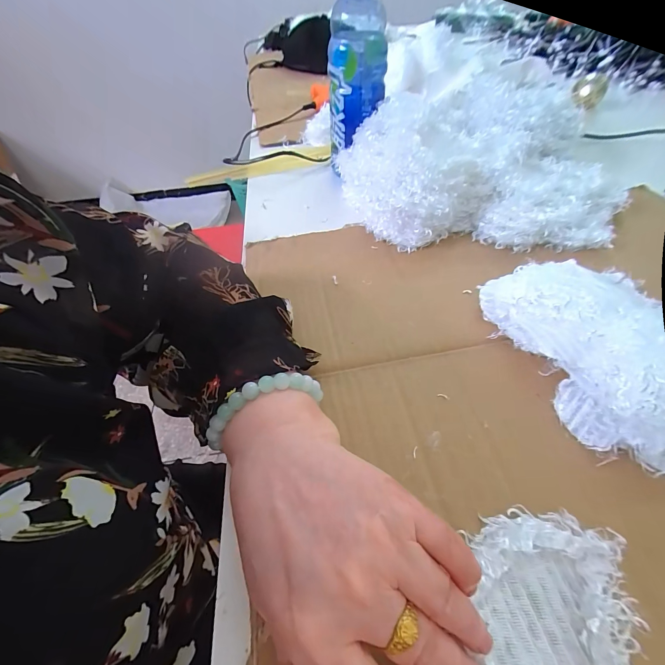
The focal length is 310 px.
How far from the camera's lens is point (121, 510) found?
0.160 m

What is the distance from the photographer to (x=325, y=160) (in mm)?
490

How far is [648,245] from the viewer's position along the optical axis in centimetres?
34.2

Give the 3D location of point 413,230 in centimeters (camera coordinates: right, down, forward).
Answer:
(8.6, -10.7, 33.1)

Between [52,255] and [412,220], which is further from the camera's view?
[412,220]

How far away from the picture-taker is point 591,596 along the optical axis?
149mm

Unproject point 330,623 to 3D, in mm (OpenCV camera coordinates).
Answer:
(-1, 104, 112)

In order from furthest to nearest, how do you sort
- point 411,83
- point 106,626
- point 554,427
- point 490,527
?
point 411,83
point 554,427
point 490,527
point 106,626

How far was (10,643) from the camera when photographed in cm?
11.9

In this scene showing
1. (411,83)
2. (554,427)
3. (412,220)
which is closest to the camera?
(554,427)

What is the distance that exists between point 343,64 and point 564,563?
0.502 meters

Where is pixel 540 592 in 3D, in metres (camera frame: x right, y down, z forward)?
(0.106, 0.133, 0.160)

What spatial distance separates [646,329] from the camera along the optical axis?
0.202m

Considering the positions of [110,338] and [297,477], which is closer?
[297,477]

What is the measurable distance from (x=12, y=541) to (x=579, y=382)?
32.0 cm

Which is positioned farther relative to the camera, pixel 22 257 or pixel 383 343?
pixel 383 343

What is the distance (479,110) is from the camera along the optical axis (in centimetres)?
39.8

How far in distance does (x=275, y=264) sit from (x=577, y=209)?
324mm

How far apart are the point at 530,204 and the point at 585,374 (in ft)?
0.651

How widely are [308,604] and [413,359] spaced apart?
179 millimetres

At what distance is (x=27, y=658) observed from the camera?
12.1cm

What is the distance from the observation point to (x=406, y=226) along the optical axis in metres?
0.330

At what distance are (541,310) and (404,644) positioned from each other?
8.49 inches
